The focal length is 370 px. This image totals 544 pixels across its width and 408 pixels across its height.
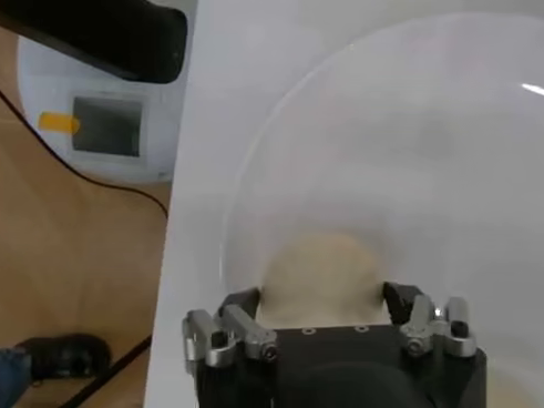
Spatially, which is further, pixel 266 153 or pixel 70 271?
pixel 70 271

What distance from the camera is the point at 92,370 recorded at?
103.8 cm

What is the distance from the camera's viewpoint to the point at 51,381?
1083 millimetres

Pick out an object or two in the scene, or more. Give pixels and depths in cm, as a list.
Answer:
- plate (444, 144): 24.1 cm

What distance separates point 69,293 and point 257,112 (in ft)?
3.45

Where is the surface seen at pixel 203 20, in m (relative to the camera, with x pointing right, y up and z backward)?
(-0.051, 0.137, -0.280)

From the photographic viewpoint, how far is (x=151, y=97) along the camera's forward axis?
0.81 m

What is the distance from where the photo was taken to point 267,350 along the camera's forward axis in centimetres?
14.3

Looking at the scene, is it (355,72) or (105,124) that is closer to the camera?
(355,72)

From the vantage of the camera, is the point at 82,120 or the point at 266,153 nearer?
the point at 266,153

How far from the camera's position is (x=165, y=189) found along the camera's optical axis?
104.9 centimetres

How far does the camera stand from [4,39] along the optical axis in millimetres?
1162

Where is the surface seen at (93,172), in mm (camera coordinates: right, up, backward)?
(-396, 70, -851)

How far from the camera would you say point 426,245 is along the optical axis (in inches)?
9.52

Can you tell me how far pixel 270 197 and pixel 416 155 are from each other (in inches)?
4.09

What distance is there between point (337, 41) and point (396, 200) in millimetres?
123

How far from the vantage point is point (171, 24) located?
0.80m

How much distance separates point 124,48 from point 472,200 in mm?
716
